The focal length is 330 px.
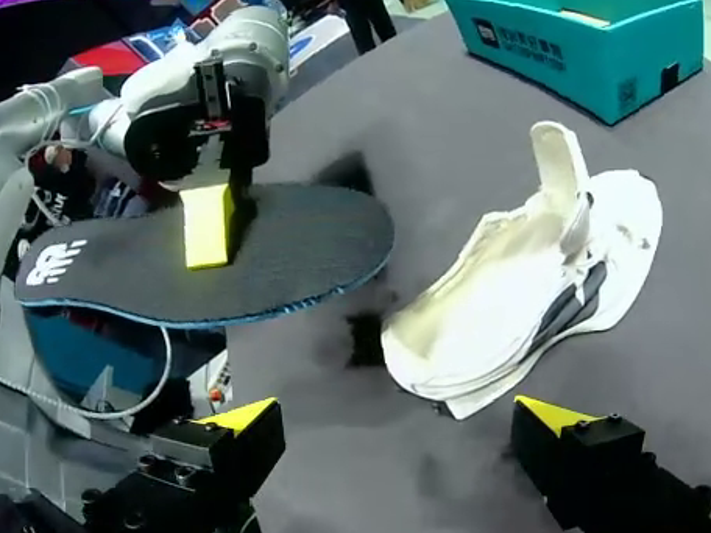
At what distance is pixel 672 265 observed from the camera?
0.654ft

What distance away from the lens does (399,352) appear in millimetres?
205

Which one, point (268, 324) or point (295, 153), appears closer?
point (268, 324)

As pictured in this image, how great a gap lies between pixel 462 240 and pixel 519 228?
137mm

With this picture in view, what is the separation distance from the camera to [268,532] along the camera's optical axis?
0.286 metres

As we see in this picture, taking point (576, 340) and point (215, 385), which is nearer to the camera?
point (576, 340)

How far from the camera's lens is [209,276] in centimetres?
14.3

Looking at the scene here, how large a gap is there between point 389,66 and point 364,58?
170mm

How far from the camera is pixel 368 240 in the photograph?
0.161 metres

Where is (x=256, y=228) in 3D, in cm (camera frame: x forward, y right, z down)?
(16.2, -5.0, -2.0)

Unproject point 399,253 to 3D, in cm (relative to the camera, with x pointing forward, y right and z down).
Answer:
(38.3, 5.1, -1.6)

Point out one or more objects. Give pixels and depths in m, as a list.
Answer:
- sneaker (529, 295): 0.179 m

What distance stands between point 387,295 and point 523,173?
0.702 ft

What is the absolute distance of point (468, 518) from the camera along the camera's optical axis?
204 millimetres

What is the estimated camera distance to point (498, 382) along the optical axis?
22.8 centimetres

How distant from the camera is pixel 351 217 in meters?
0.170

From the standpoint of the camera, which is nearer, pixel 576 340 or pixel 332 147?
pixel 576 340

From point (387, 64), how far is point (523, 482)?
0.827 m
